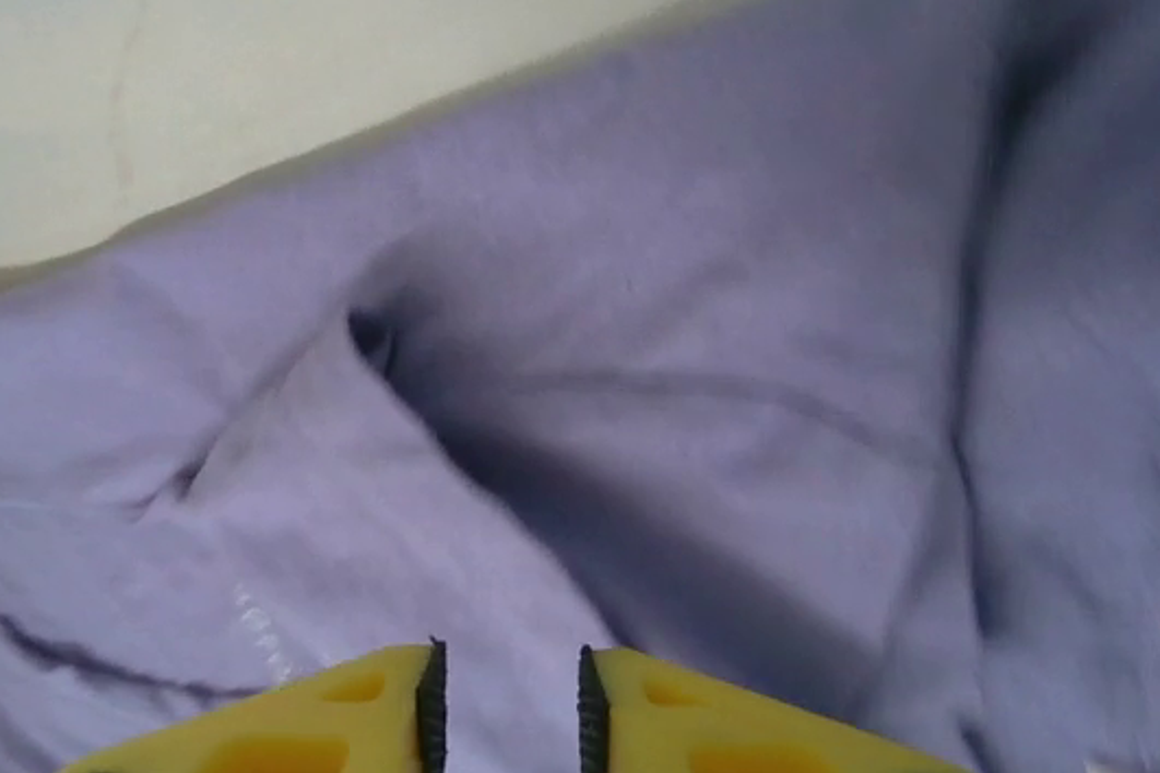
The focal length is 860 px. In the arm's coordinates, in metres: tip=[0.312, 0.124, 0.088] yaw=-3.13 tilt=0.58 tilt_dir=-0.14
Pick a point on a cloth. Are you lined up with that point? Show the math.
Cloth: at (761, 352)
Going straight down, the gripper lands at: (742, 440)
Error right in the picture ≈ 0.002 m
Error up in the picture ≈ 0.016 m
Picture right, in the arm's axes = (cos(yaw), sin(yaw)) = (cos(-3.13), sin(-3.13)) = (-1.000, -0.012)
Picture up, in the arm's axes = (-sin(yaw), cos(yaw)) = (0.012, -1.000)
Move = error right × picture right + error up × picture up = 0.002 × (-1.000, -0.012) + 0.016 × (0.012, -1.000) = (-0.002, -0.016) m
Target = tip + move = (0.312, 0.124) + (-0.002, -0.016) = (0.310, 0.108) m
Length of the move = √((-0.002)² + (-0.016)²) = 0.016 m
Lined up (within 0.02 m)? 0.016 < 0.02, so yes
